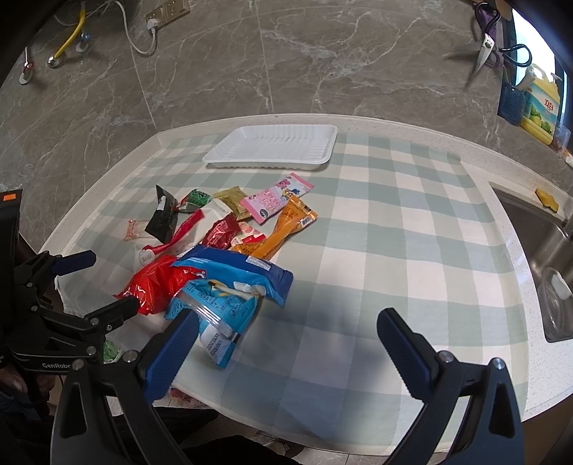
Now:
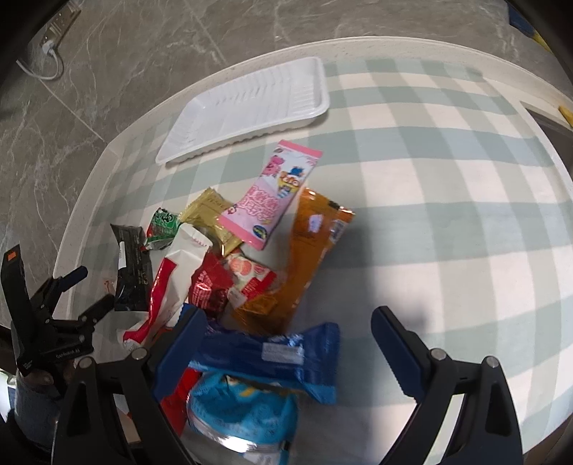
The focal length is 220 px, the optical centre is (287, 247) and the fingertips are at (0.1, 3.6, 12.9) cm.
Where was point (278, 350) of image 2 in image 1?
[256, 260]
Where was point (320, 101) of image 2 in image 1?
[324, 155]
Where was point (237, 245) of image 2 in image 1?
[247, 217]
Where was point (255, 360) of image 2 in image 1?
[241, 261]
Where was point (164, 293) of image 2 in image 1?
[189, 230]
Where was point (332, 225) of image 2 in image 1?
[303, 218]
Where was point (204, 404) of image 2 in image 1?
[194, 286]
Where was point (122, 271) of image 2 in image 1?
[158, 212]
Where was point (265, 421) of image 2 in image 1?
[232, 304]
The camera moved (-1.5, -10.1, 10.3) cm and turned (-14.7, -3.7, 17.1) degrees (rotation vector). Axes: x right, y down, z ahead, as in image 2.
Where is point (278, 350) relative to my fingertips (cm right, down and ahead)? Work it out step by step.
Match in image 1: (256, 260)
Lens distortion: small
With the camera's turn undone = (256, 260) rotated by (14.7, 3.7, -17.1) degrees = (267, 210)
Disparity in y = 210 − 350 = -140 px
Pixels from centre = 210 − 247 = -37 px
Depth = (focal length × move down − pixels from centre × move ahead) ÷ disparity = (220 × (-10.1) − (-37) × 10.3) ÷ (-140) = (-2222 − (-381.1)) ÷ (-140) = -1840.9 ÷ (-140) = 13.1 cm
Right of the camera ≈ -0.6 cm
Down from the camera ≈ 6.7 cm
From the fingertips = (right, down, depth) − fingertips = (-0.6, 6.7, 13.1) − (0.1, 3.6, 12.9) = (-0.7, 3.1, 0.2) cm
Is that point where the fingertips would close? no
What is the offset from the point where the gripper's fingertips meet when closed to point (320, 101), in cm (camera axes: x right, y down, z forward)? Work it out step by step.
Match in image 1: (324, 155)
Lens distortion: too large to triangulate
Estimated depth ≈ 21.6 cm
Right of the camera ≈ 4.0 cm
Down from the camera ≈ -17.2 cm
From the fingertips = (right, down, depth) − fingertips = (4.0, -17.2, 21.6) − (0.1, 3.6, 12.9) = (3.9, -20.8, 8.7) cm
Is that point where the fingertips would close? no
